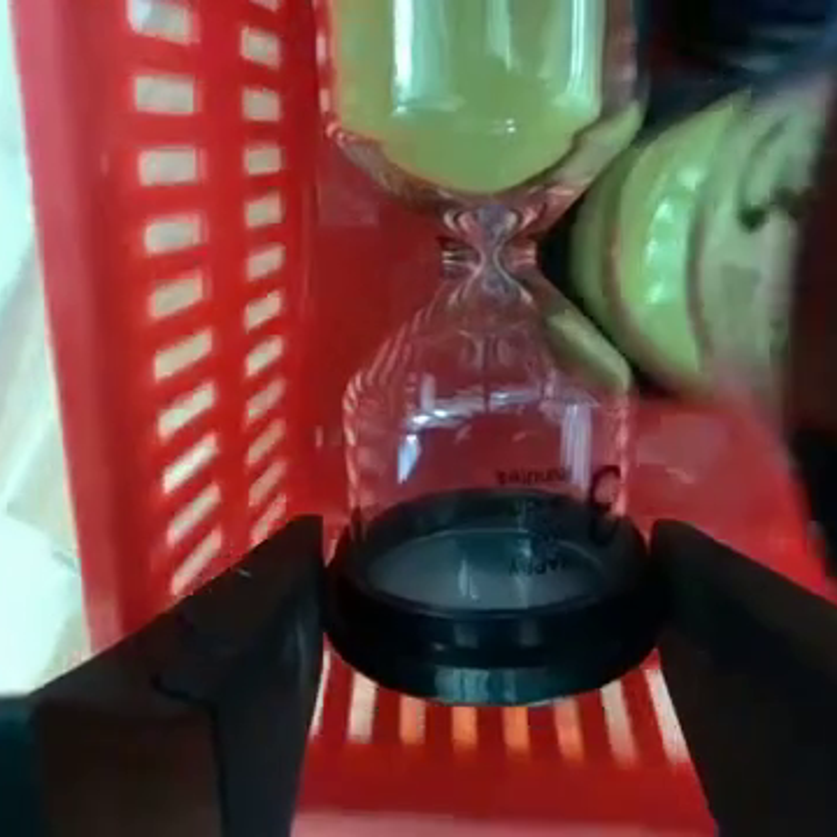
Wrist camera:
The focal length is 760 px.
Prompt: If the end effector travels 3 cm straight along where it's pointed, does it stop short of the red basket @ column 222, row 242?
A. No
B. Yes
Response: A.

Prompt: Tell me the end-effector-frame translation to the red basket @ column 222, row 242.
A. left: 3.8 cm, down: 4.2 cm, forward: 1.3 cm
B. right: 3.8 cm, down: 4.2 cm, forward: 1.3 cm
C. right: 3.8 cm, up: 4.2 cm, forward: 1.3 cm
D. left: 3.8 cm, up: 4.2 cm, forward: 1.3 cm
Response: D.

